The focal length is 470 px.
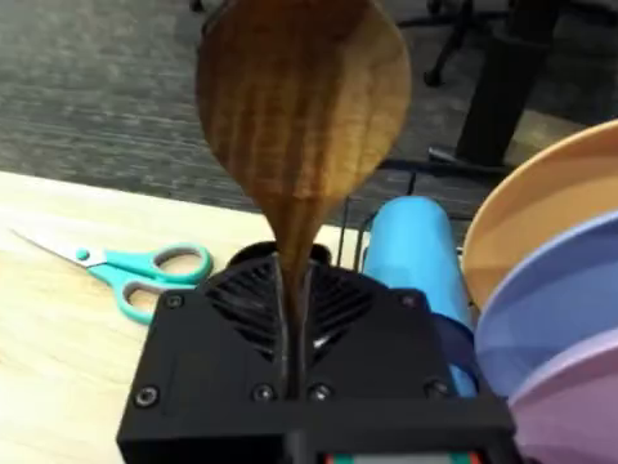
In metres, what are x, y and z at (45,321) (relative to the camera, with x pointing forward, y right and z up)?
(0.360, -0.206, -0.070)

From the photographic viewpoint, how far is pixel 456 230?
1520 mm

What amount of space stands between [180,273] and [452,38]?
79.53 inches

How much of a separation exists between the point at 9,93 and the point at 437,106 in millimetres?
1858

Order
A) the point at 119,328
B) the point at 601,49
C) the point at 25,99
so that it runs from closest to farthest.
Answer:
the point at 119,328 → the point at 25,99 → the point at 601,49

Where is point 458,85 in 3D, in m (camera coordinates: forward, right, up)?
(2.042, 0.641, 0.628)

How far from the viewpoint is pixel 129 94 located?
2.02 m

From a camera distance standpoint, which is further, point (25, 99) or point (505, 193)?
point (25, 99)

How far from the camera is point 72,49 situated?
224.6 cm

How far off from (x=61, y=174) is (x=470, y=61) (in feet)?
5.92

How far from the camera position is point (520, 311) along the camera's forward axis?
0.24 m

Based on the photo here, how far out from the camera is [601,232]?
8.56 inches

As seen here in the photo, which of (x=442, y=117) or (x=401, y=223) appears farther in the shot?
(x=442, y=117)

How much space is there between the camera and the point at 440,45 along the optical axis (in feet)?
7.26

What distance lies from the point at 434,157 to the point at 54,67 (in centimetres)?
178.0

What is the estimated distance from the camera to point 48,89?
2045 millimetres

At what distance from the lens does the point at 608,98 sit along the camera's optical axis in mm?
1983

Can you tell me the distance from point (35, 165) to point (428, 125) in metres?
1.52

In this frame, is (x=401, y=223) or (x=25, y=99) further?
(x=25, y=99)

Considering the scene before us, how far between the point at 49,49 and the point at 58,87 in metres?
0.36

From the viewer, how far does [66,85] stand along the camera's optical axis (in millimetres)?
2058

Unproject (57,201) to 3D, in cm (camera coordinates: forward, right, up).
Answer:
(43.8, -24.0, 2.9)

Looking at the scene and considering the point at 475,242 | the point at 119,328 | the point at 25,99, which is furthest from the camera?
the point at 25,99
